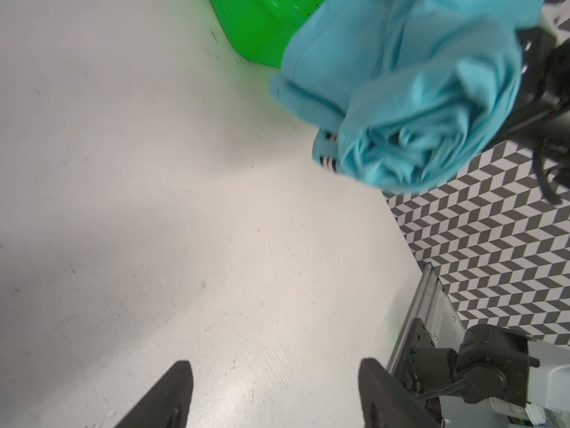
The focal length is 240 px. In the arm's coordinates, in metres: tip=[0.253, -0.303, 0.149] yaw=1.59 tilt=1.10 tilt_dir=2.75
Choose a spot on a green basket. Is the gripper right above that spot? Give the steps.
Green basket: at (261, 24)
Going straight down, the gripper lands at: (154, 360)
Offset right in the image ~ 0.047 m
Offset up in the image ~ 0.395 m
Image right, in the arm's axes = (cos(yaw), sin(yaw)) = (cos(1.59), sin(1.59)) = (-0.019, 1.000)
Image up, in the arm's axes = (-sin(yaw), cos(yaw)) = (-1.000, -0.019)
Move = offset right * image right + offset up * image up = 0.047 * (-0.019, 1.000) + 0.395 * (-1.000, -0.019) = (-0.396, 0.039) m
Target = tip + move = (0.253, -0.303) + (-0.396, 0.039) = (-0.143, -0.264) m
Distance to move = sqrt((-0.396)**2 + 0.039**2) = 0.398 m
Lined up (within 0.02 m)? 0.398 >= 0.02, so no
